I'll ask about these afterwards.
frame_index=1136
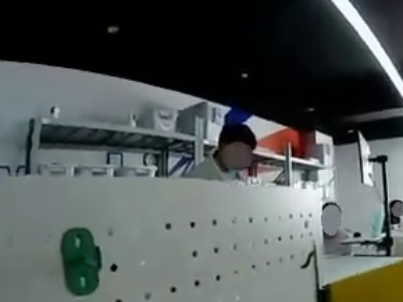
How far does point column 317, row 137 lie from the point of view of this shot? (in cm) 470 centimetres
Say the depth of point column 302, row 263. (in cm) 35 centimetres
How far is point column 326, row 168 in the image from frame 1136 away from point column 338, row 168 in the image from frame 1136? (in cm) 104 centimetres
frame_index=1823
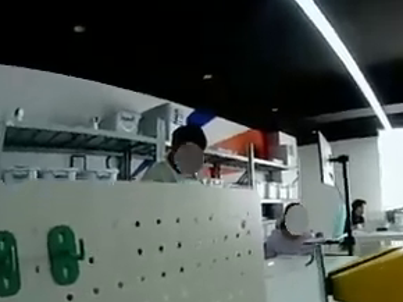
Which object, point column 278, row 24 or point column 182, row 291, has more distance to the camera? point column 278, row 24
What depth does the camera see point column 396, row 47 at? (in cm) 282 centimetres
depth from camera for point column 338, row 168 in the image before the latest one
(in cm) 510 centimetres
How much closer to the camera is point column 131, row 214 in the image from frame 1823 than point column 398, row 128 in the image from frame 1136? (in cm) 435 centimetres
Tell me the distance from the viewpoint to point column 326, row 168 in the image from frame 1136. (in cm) 427 centimetres
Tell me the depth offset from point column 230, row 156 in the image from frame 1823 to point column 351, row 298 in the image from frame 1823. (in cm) -353 centimetres
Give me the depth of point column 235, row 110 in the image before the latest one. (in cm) 417 centimetres
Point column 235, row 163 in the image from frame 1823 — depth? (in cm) 392 centimetres
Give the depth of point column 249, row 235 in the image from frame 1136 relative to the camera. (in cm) 29 centimetres
